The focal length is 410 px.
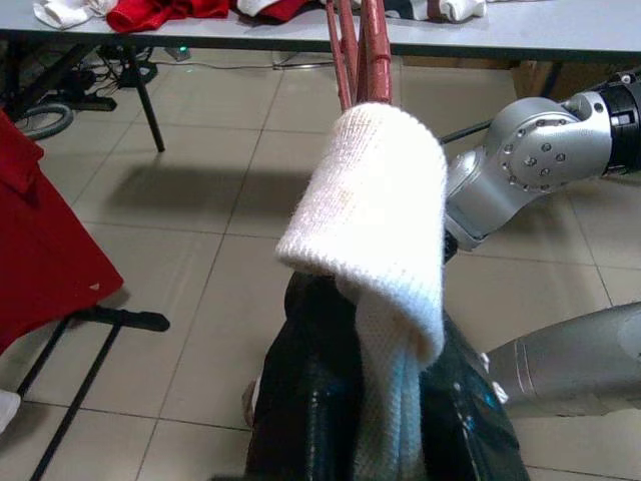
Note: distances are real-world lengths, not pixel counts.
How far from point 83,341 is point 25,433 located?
0.713 ft

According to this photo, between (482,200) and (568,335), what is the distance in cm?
21.9

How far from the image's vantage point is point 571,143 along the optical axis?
25.4 centimetres

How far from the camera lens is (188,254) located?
1186 mm

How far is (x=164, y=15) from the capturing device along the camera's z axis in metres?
0.596

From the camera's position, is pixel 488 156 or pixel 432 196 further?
pixel 488 156

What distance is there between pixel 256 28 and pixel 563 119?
48.0 centimetres

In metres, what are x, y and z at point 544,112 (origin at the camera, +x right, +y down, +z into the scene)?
(0.137, -0.079, 0.258)

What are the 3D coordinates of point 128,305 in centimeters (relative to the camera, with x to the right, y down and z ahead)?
(-52.8, 17.7, 108.1)

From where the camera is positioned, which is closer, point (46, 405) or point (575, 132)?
point (575, 132)

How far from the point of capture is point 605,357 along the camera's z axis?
374mm

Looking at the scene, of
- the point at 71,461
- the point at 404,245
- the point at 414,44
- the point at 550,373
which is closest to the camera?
the point at 404,245

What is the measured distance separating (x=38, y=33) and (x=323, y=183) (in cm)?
72.4

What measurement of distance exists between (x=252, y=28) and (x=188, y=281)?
0.738 m

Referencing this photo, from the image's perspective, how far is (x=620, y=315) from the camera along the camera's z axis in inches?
15.19

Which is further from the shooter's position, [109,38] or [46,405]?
[46,405]

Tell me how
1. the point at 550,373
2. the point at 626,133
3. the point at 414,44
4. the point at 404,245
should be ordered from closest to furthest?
the point at 404,245 < the point at 626,133 < the point at 550,373 < the point at 414,44

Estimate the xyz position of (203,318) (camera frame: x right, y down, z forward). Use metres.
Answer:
(-0.322, 0.208, 1.064)

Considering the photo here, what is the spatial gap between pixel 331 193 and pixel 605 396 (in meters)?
0.439

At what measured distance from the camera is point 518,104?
0.898ft

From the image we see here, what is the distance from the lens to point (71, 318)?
3.436ft

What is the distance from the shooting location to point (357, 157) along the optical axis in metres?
0.061

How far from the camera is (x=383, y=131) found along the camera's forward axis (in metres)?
0.063
